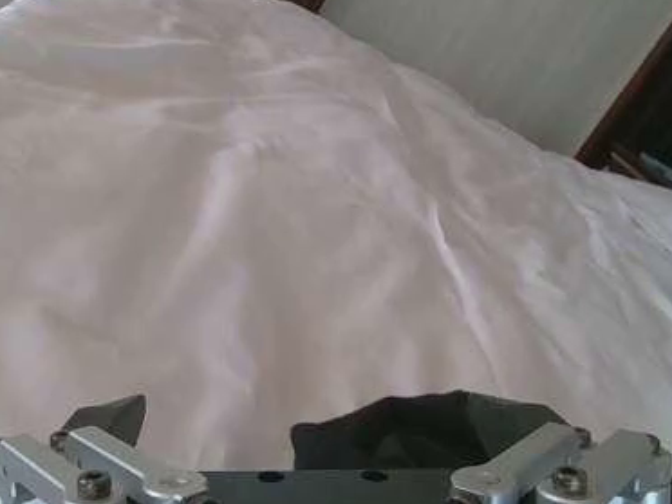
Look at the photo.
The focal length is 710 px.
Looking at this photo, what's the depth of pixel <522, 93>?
341.3 cm
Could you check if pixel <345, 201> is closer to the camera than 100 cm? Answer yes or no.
yes
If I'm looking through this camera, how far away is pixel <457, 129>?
113.1 cm
